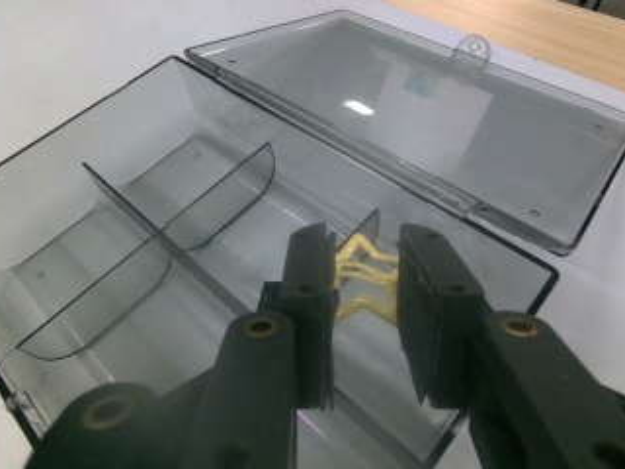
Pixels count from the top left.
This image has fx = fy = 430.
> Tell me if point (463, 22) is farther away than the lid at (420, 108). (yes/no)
Yes
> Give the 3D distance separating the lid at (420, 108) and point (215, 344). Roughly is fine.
About 15cm
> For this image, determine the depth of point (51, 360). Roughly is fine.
About 15cm
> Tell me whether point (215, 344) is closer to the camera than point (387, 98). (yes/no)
Yes
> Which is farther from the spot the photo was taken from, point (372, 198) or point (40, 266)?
Point (40, 266)
